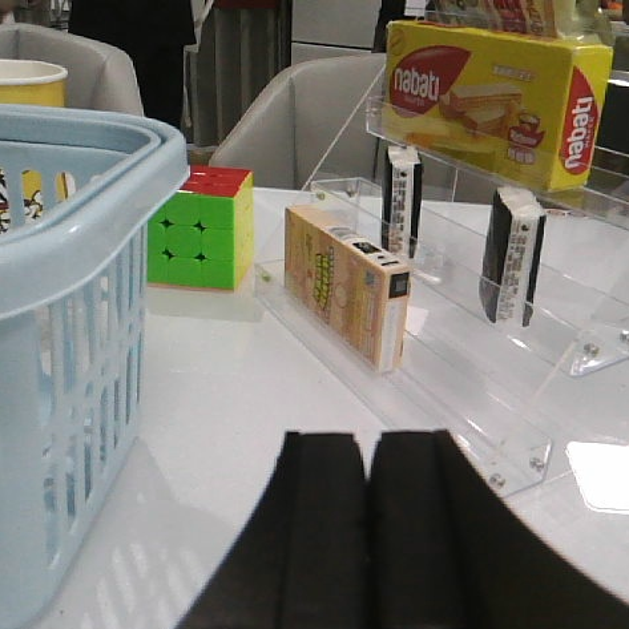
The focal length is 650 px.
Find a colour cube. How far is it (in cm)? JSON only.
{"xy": [202, 229], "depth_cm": 57.0}
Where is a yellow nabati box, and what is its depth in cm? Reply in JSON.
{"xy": [507, 105], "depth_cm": 44.3}
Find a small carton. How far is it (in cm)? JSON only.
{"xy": [353, 282], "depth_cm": 48.1}
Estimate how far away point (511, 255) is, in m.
0.387
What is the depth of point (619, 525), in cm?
36.7
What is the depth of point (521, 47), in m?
0.423
